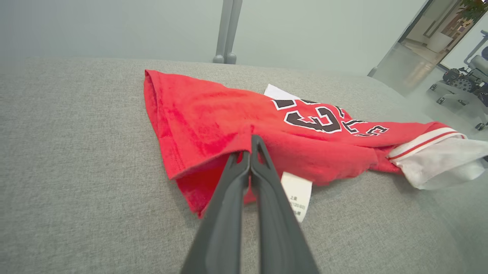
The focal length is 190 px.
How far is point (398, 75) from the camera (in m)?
1.85
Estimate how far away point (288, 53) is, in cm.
77.3
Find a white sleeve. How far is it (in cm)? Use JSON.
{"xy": [437, 161], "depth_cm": 21.5}
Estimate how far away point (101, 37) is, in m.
0.49
